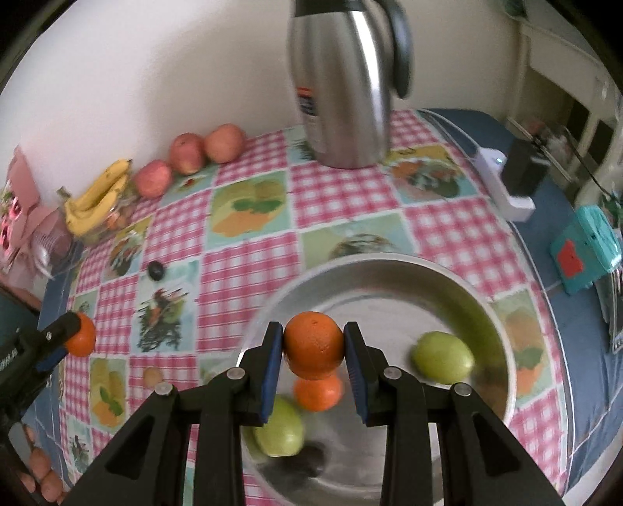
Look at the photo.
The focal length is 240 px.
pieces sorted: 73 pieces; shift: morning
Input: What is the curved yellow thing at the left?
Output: It is a bunch of bananas.
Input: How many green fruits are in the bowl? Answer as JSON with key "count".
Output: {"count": 2}
Input: Roughly how far is the small tan fruit at <153, 376> from the metal bowl at <477, 318> in the actual scene? Give it in cm. Don't use digits.
Output: thirty-two centimetres
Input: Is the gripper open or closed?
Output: The gripper is closed around a round orange fruit.
Input: quick q: the metal bowl at <477, 318> farther from cam than the steel thermos jug at <343, 82>? Yes or no?
Output: no
Input: camera to the spot at pixel <218, 273> distance pls
Give it in cm. Don't use digits.
Output: twenty-six centimetres
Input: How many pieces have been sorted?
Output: 73 pieces have been sorted.
